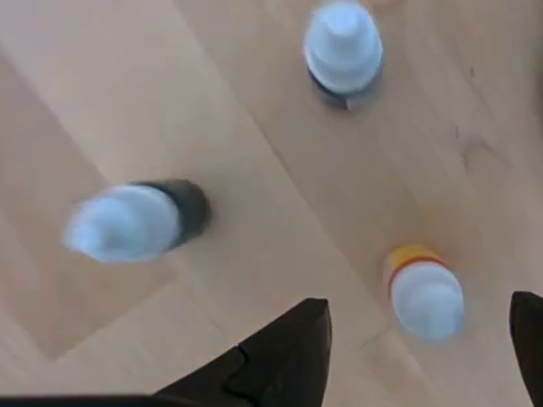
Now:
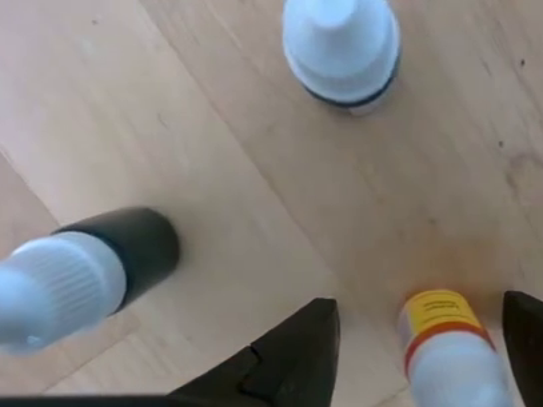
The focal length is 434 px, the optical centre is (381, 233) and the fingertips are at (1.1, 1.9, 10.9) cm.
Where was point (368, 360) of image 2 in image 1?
[360, 305]
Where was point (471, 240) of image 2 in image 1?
[437, 208]
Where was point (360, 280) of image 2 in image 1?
[351, 242]
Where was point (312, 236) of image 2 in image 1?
[313, 205]
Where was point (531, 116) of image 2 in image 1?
[479, 112]
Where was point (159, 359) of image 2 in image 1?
[188, 306]
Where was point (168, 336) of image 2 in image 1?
[196, 288]
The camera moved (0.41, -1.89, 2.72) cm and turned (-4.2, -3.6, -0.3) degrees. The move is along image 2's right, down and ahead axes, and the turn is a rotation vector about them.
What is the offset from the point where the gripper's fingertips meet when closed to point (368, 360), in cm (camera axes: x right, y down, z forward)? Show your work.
Same point in image 1: (360, 305)
Lens distortion: small
With the camera's turn undone = (360, 305) rotated by (4.2, 3.6, 0.3) degrees = (387, 273)
Shift in y = 273 - 360 = -87 px
Pixels from centre = 273 - 233 = 40 px
Depth = (focal length * move down - pixels from centre * move ahead) / shift = (434 * (-1.89) - 40 * 2.72) / (-87) = (-820.26 - 108.8) / (-87) = -929.06 / (-87) = 10.7 cm
Right of the camera = (x - centre x) * depth / focal length = (368 - 381) * 10.7 / 434 = -0.3 cm
Down from the camera = (y - centre y) * depth / focal length = (360 - 233) * 10.7 / 434 = 3.1 cm
From the fingertips = (right, down, depth) - fingertips = (-0.3, 3.1, 10.7) - (1.1, 1.9, 10.9) = (-1.4, 1.2, -0.2) cm
Between the fingers? maybe
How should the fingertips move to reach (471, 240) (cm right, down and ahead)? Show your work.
Same point in image 1: (437, 208)
Lens distortion: small
With the camera's turn undone = (437, 208) rotated by (4.2, 3.6, 0.3) degrees = (466, 176)
Shift in y = 176 - 240 = -64 px
Pixels from centre = 176 - 233 = -57 px
Depth = (focal length * move down - pixels from centre * move ahead) / shift = (434 * (-1.89) - (-57) * 2.72) / (-64) = (-820.26 - (-155.04)) / (-64) = -665.22 / (-64) = 10.4 cm
Right of the camera = (x - centre x) * depth / focal length = (471 - 381) * 10.4 / 434 = 2.2 cm
Down from the camera = (y - centre y) * depth / focal length = (240 - 233) * 10.4 / 434 = 0.2 cm
From the fingertips = (right, down, depth) - fingertips = (2.2, 0.2, 10.4) - (1.1, 1.9, 10.9) = (1.1, -1.7, -0.5) cm
Between the fingers? maybe
